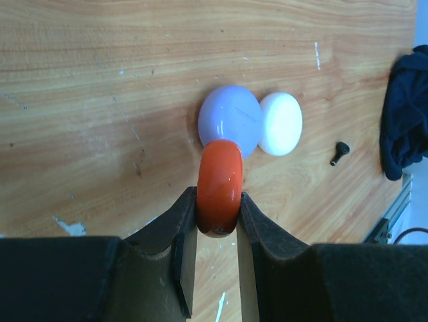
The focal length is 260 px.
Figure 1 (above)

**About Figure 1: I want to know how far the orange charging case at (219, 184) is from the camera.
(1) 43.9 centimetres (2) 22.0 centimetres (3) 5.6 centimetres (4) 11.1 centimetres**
(4)

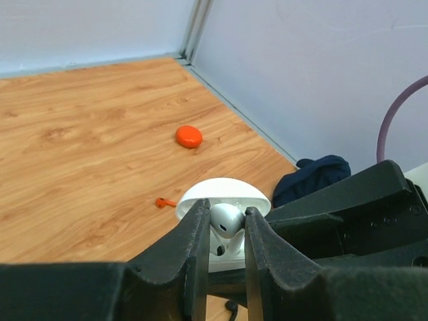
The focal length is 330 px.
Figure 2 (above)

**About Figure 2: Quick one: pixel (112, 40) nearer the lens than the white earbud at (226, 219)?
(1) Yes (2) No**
(2)

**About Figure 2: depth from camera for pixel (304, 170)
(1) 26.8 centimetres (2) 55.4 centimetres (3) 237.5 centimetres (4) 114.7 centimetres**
(2)

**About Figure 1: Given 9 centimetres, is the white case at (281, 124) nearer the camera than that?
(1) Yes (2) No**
(2)

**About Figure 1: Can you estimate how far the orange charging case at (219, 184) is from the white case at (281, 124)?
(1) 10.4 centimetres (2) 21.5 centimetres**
(1)

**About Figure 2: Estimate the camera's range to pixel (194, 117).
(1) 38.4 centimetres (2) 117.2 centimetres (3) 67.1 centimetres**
(3)

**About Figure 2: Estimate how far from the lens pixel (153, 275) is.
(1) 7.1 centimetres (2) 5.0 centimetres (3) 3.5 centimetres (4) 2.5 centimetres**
(1)

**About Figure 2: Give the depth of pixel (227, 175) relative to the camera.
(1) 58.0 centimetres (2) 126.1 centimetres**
(1)

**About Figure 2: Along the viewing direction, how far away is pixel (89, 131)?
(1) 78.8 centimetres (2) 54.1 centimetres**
(2)

